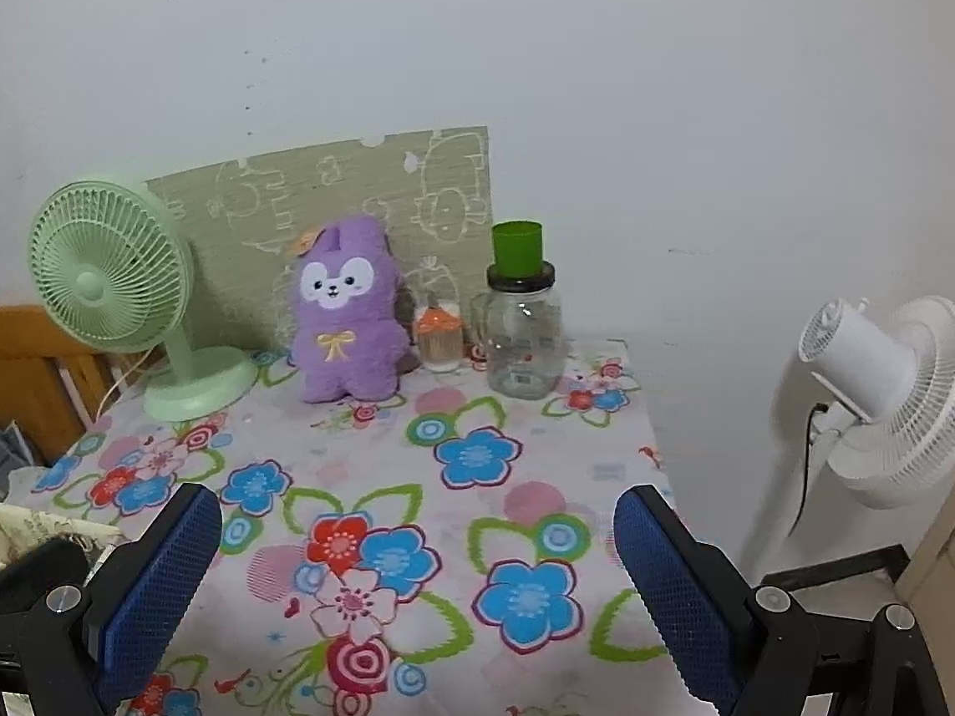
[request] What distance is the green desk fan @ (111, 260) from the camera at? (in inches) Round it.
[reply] roughly 18 inches
